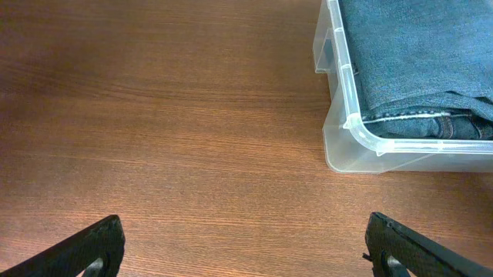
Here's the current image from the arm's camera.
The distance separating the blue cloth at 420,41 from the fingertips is 29.9 cm.
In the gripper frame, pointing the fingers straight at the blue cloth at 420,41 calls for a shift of 19.1 cm right and 4.9 cm up.
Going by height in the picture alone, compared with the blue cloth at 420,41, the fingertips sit lower.
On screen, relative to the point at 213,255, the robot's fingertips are higher.
